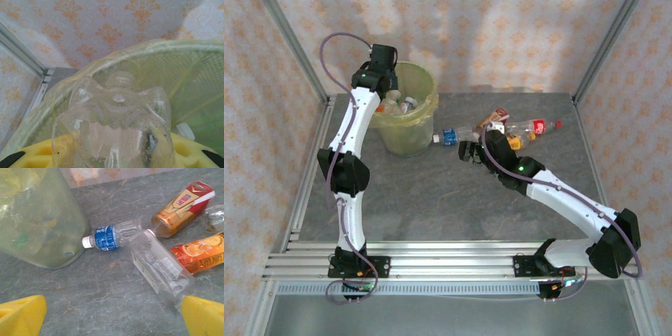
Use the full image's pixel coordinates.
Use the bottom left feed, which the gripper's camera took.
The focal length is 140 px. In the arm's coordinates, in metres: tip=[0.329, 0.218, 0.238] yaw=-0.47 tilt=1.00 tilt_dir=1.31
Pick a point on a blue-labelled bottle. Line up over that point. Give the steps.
Blue-labelled bottle: at (105, 237)
Going straight down, the gripper lands at: (146, 319)
Error right in the picture ~ -0.072 m
Error up in the picture ~ 0.174 m
Picture right, in the arm's axes = (cos(yaw), sin(yaw)) = (cos(-0.47), sin(-0.47)) = (0.892, -0.453)
Picture up, in the arm's axes = (-sin(yaw), cos(yaw)) = (0.453, 0.892)
Move = error right * picture right + error up * picture up = -0.072 * (0.892, -0.453) + 0.174 * (0.453, 0.892) = (0.015, 0.188) m
Goal = tip + move = (0.329, 0.218) + (0.015, 0.188) = (0.344, 0.406) m
Distance to move = sqrt(0.015**2 + 0.188**2) = 0.189 m
Lined up to begin with (within 0.02 m)? 0.189 >= 0.02, so no
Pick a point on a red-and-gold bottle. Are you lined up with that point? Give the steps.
Red-and-gold bottle: at (183, 206)
Going straight down, the gripper lands at: (146, 319)
Error right in the picture ~ 0.113 m
Error up in the picture ~ 0.220 m
Picture right, in the arm's axes = (cos(yaw), sin(yaw)) = (cos(-0.47), sin(-0.47)) = (0.892, -0.453)
Picture up, in the arm's axes = (-sin(yaw), cos(yaw)) = (0.453, 0.892)
Move = error right * picture right + error up * picture up = 0.113 * (0.892, -0.453) + 0.220 * (0.453, 0.892) = (0.200, 0.145) m
Goal = tip + move = (0.329, 0.218) + (0.200, 0.145) = (0.529, 0.363) m
Distance to move = sqrt(0.200**2 + 0.145**2) = 0.247 m
Lined up (within 0.02 m)? 0.247 >= 0.02, so no
